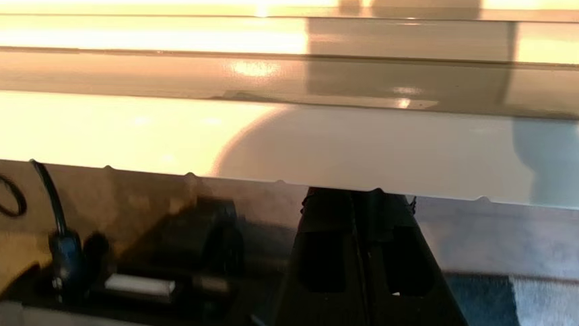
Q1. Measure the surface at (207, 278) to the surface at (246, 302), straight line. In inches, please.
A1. 2.2 inches

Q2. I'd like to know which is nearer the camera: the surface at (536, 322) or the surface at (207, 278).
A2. the surface at (207, 278)

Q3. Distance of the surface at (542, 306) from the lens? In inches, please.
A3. 21.6 inches

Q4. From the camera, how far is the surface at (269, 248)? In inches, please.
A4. 24.5 inches

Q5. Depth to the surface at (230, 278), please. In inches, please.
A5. 17.1 inches

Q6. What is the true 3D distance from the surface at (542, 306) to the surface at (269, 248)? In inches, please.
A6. 14.8 inches

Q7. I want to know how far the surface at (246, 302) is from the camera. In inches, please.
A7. 15.8 inches

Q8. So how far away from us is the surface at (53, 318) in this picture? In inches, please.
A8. 15.6 inches

